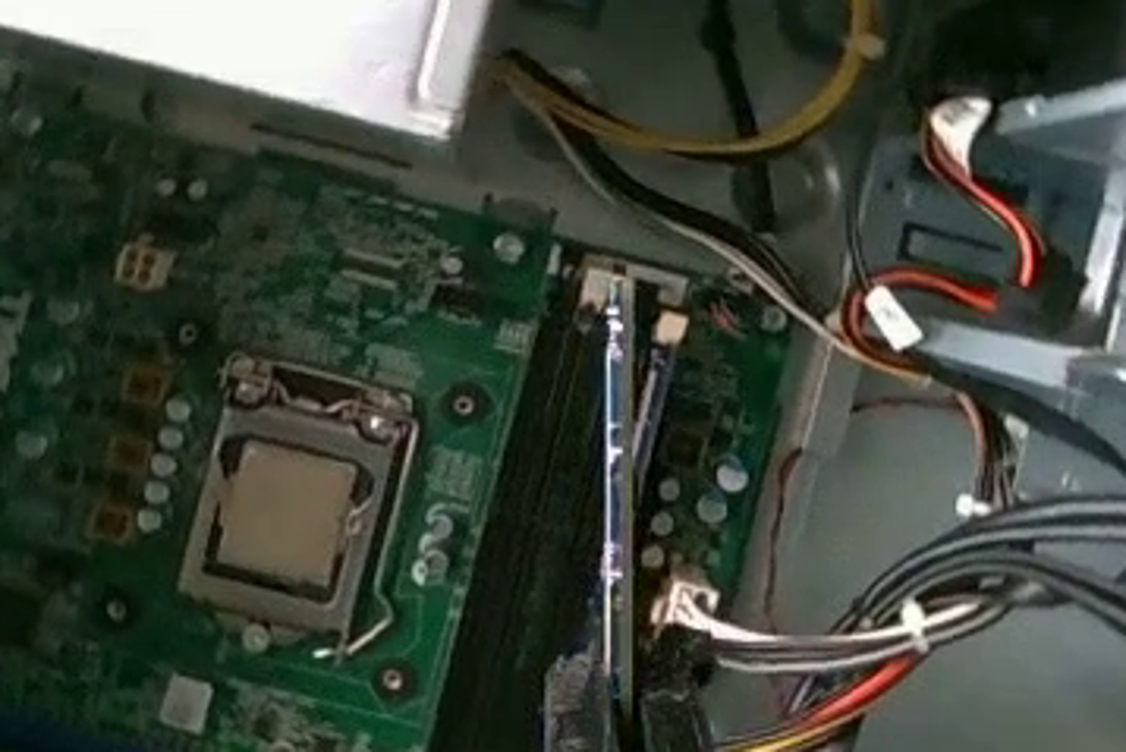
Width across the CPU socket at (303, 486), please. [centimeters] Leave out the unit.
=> 5.0
